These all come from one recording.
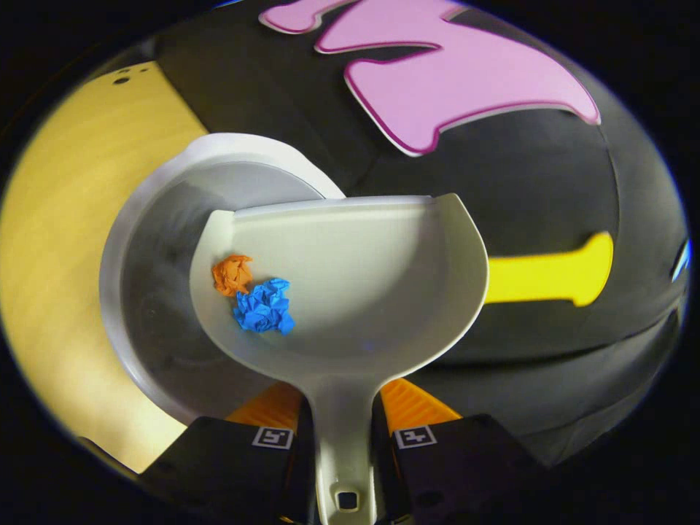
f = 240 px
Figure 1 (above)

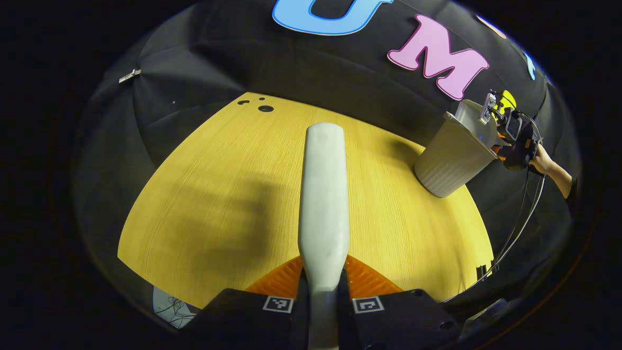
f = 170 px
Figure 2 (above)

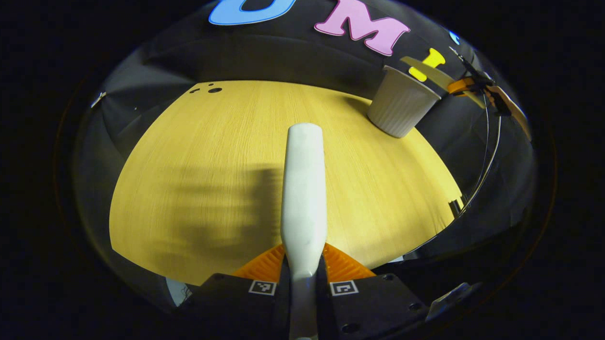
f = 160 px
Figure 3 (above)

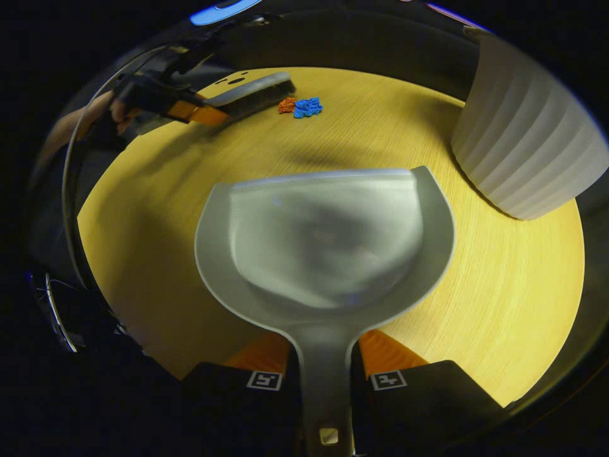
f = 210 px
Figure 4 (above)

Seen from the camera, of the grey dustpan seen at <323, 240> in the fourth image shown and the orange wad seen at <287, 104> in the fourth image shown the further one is the orange wad.
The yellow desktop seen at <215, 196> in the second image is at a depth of 27.1cm.
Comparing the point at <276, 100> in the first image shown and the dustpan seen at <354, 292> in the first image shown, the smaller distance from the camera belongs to the dustpan seen at <354, 292> in the first image shown.
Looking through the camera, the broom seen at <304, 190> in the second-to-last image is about 11.4cm away.
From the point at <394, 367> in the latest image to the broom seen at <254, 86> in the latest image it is 34.7cm.
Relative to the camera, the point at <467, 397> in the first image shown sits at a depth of 45.4cm.
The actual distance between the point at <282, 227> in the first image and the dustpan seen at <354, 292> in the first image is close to 8.6cm.
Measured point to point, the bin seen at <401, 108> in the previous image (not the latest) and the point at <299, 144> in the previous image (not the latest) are 43.4cm apart.
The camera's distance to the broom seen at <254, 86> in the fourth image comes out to 20.6cm.
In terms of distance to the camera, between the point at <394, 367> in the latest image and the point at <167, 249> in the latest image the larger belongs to the point at <167, 249> in the latest image.
